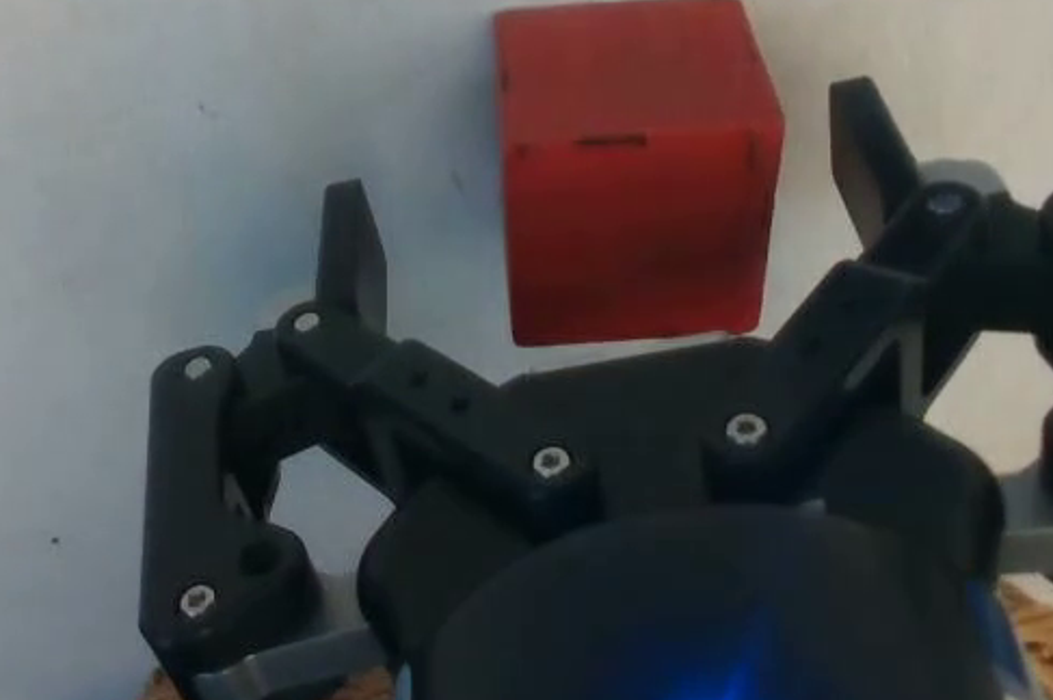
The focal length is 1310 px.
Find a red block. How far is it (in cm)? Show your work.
Location: (630, 160)
Edge pixels: (505, 179), (779, 160)
Size in pixels = √((779 - 505)² + (179 - 160)²) = 275 px
Real size ≈ 4.7 cm
Distance = focal length × real size / size in pixels = 1310 × 4.7 / 275 = 22.4 cm
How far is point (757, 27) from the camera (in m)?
0.270
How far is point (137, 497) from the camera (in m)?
0.367
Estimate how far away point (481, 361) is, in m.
0.332
